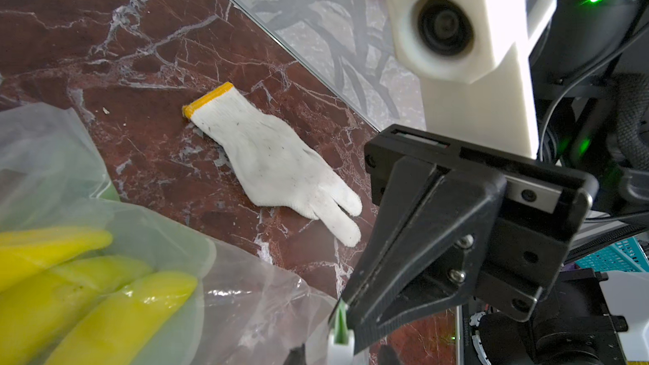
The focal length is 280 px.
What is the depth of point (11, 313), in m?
0.12
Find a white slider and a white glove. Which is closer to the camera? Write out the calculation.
White slider: at (340, 355), depth ≈ 9.4 cm
White glove: at (282, 168), depth ≈ 29.1 cm
Comparison: 9.4 < 29.1
Closer: white slider
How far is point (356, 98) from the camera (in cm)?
53.3
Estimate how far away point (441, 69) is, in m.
0.10
